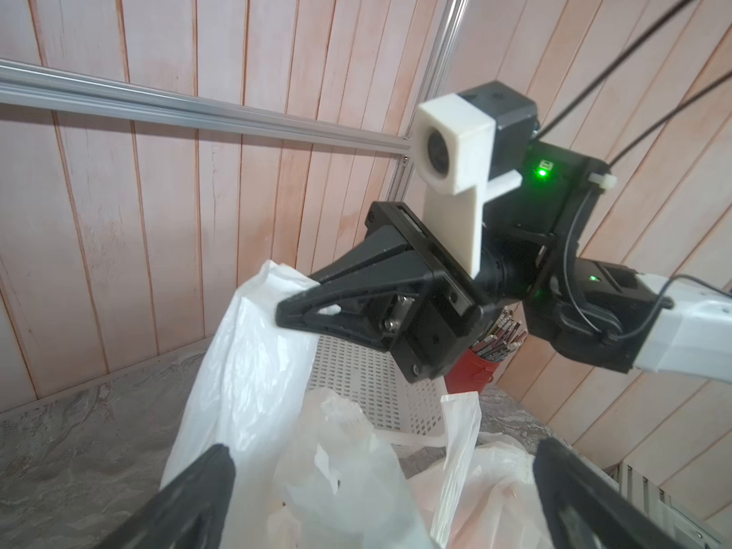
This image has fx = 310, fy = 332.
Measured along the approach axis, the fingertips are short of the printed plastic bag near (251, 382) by 4.4 centimetres.
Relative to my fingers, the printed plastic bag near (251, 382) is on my left.
